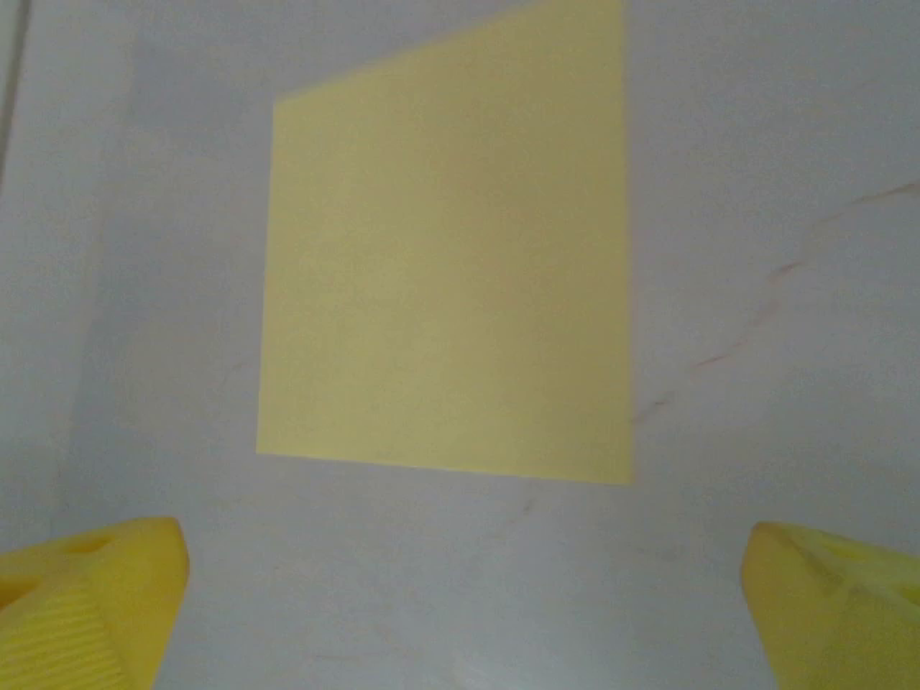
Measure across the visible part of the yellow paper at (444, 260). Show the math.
Real size ≈ 19.2 cm
Opposite edges: (444, 40), (444, 467)
Size in the image = 467 - 40 = 427 px
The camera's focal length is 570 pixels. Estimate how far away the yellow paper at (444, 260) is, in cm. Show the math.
Depth = focal length · real size / size in the image = 570 · 19.2 / 427 = 25.6 cm
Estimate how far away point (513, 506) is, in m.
0.219
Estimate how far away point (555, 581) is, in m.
0.208
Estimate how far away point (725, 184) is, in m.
0.190
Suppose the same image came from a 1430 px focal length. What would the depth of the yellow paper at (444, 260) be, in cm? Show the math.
Depth = focal length · real size / size in the image = 1430 · 19.2 / 427 = 64.3 cm
